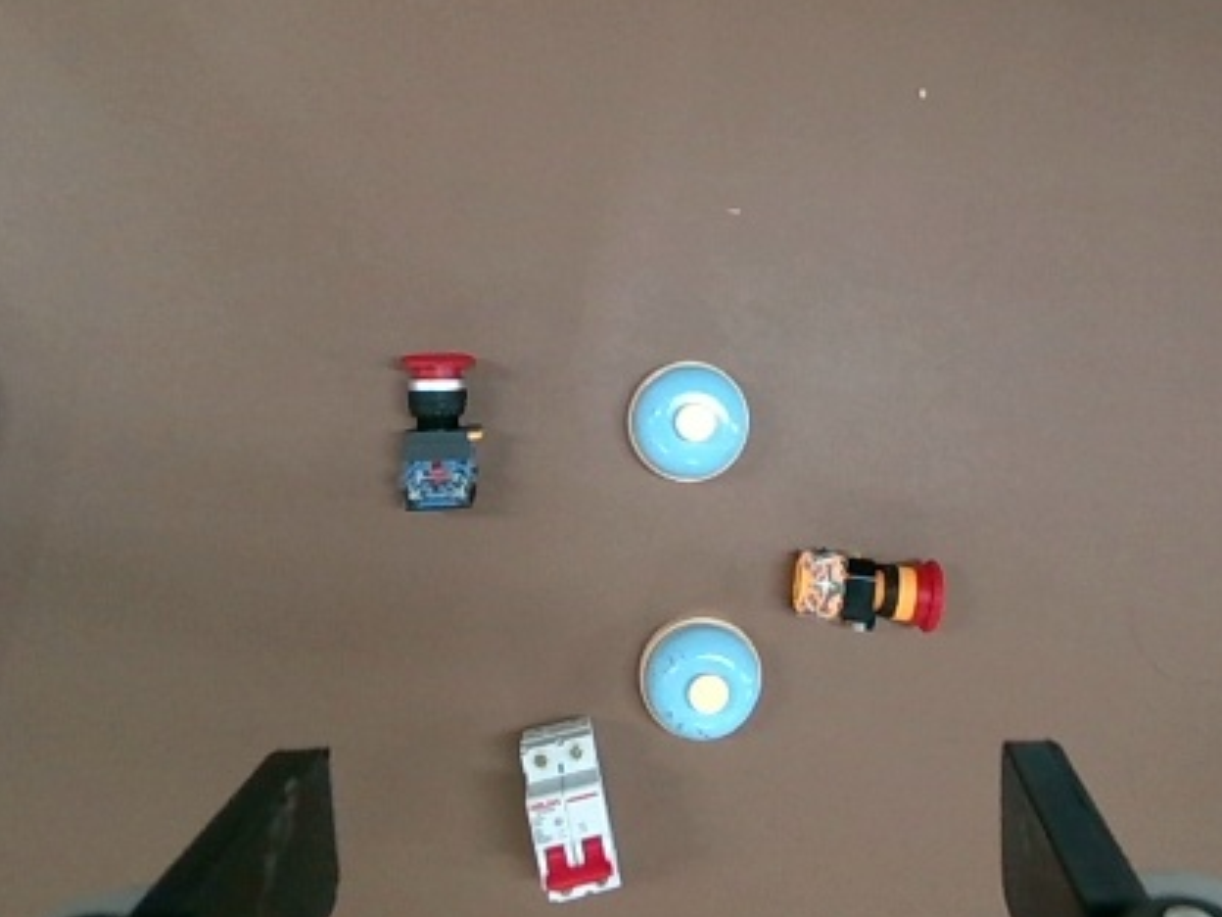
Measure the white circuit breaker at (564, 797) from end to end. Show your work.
Real size ≈ 8.0 cm
Edges: (551, 725), (583, 895)
Size in the image = √((583 − 551)² + (895 − 725)²) = 173 px
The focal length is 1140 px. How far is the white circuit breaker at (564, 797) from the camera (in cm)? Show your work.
Distance from the camera = focal length × real size / size in the image = 1140 × 8.0 / 173 = 52.7 cm
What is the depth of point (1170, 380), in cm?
65.6
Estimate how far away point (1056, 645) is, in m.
0.638
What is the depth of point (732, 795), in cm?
60.9
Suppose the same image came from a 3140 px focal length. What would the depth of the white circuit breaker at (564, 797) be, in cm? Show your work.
Distance from the camera = focal length × real size / size in the image = 3140 × 8.0 / 173 = 145.2 cm
